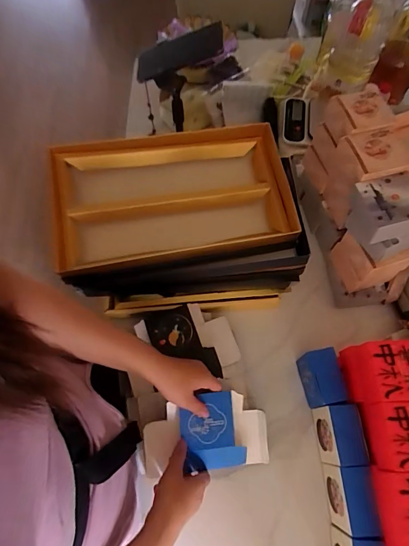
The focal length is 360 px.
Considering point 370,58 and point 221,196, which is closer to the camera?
point 221,196

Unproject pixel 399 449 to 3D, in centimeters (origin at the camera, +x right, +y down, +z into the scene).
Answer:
(25.9, 23.5, 47.4)

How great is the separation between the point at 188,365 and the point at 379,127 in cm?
47.8

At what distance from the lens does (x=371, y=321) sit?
700 millimetres

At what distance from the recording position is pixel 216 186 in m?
0.666

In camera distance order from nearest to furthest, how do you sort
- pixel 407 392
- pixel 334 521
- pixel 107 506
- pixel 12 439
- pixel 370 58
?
pixel 12 439 → pixel 107 506 → pixel 407 392 → pixel 334 521 → pixel 370 58

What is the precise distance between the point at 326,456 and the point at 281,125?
2.310ft

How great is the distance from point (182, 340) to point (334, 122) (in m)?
0.474

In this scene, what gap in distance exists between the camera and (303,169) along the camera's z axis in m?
0.756

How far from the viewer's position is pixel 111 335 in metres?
0.484

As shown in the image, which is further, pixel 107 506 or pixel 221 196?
pixel 221 196

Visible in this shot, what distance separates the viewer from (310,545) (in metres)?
0.560

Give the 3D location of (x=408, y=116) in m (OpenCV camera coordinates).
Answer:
(0.398, -0.304, 0.695)

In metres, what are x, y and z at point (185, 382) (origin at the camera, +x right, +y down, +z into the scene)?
(-0.027, 0.159, 0.515)

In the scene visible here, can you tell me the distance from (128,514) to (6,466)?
0.910 feet

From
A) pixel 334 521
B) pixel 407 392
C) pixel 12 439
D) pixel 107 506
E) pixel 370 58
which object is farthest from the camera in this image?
pixel 370 58

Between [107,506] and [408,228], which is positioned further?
[408,228]

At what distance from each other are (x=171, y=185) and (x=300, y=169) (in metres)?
0.297

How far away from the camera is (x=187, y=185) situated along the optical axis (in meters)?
0.666

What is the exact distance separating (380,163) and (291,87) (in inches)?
17.87

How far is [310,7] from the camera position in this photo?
1.491 m

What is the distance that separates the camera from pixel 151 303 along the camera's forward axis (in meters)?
0.684

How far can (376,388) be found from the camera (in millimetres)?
511
